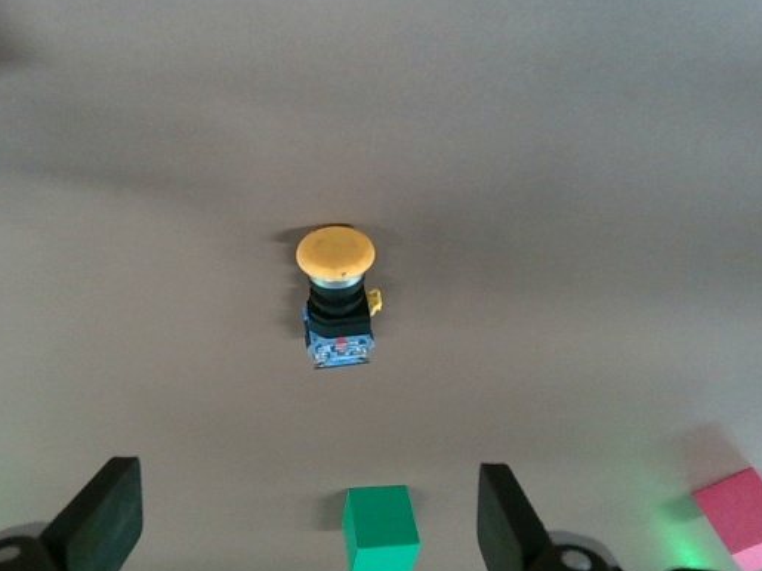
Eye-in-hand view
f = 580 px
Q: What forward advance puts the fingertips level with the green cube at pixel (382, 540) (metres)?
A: 0.249 metres
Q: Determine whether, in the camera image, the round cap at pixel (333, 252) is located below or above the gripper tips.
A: above
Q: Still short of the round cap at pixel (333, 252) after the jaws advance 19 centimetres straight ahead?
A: nope
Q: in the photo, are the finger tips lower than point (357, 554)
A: nope
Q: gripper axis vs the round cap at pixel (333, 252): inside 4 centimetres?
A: nope
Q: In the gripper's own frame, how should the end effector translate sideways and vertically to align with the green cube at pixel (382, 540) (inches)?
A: right 1.4 inches, down 6.2 inches
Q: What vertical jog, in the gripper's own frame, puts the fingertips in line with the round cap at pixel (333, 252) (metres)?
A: up 0.064 metres
